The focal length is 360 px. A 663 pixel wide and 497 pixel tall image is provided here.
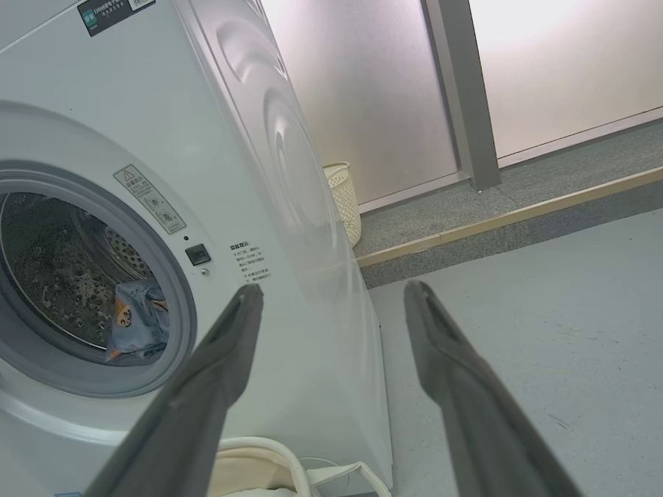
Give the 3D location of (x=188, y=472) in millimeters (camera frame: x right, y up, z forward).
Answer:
(-25, -40, 65)

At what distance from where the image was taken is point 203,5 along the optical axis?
0.337 meters

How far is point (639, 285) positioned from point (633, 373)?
0.250 m

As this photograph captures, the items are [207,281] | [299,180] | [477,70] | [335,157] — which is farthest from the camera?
[335,157]

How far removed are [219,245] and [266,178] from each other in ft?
0.284

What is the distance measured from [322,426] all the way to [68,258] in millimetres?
470

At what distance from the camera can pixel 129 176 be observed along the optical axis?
0.370m

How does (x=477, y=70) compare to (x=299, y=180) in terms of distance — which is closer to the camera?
(x=299, y=180)

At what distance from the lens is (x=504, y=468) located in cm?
6.4

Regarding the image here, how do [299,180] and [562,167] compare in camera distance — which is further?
[562,167]

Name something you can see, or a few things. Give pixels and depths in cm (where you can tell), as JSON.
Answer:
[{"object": "raised step", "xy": [563, 200], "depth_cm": 97.0}, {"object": "pale woven bin", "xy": [343, 200]}]

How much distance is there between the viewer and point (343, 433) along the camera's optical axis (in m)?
0.488

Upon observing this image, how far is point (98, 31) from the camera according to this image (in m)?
0.291

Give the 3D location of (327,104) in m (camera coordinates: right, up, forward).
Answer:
(-0.015, 0.470, 1.172)

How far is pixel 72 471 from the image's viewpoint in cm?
58.1

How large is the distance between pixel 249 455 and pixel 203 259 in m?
0.293

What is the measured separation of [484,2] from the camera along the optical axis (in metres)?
1.022

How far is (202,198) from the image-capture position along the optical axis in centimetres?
35.8
